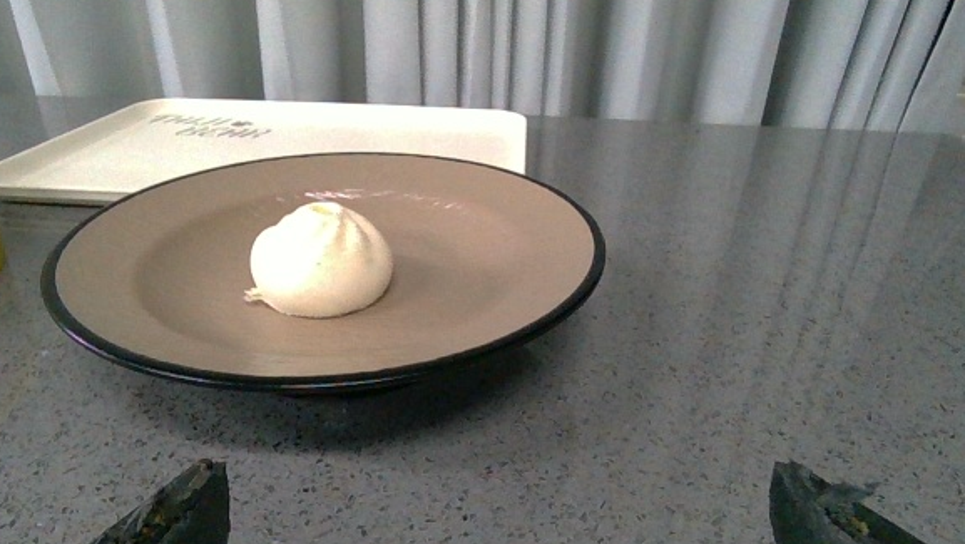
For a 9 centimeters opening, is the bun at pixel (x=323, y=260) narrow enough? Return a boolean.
True
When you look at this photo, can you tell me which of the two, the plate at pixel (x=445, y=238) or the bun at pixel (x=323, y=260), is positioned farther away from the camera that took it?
The plate
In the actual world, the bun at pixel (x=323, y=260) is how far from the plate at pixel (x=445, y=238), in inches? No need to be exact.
3 inches
